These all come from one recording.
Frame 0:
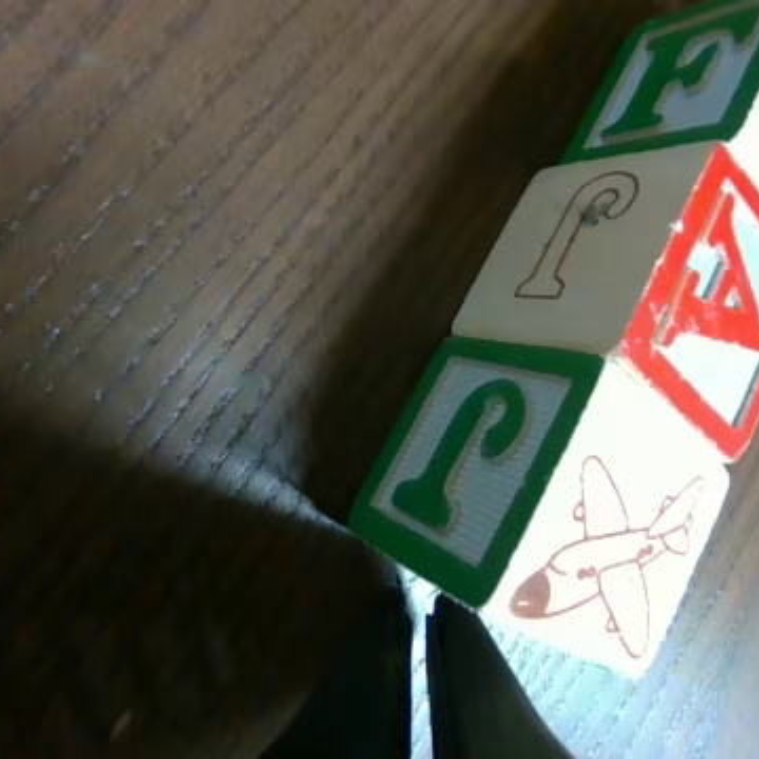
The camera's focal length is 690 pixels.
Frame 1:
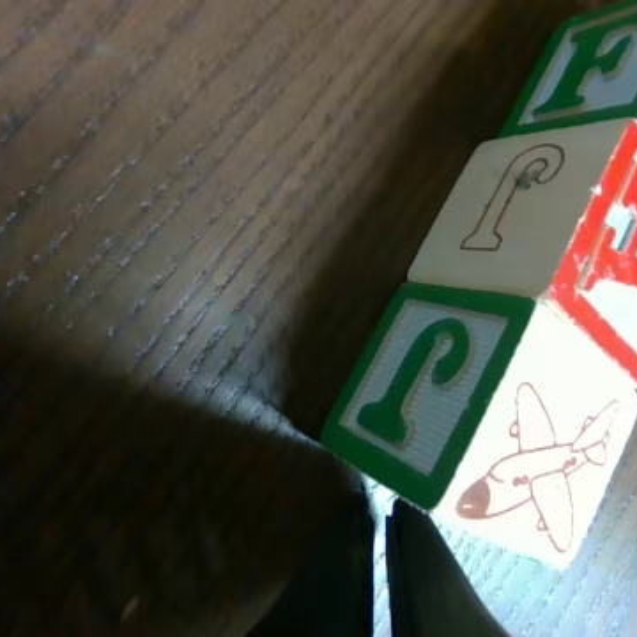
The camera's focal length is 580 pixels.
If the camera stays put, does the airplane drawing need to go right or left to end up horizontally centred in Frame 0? Left
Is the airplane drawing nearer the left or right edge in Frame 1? Right
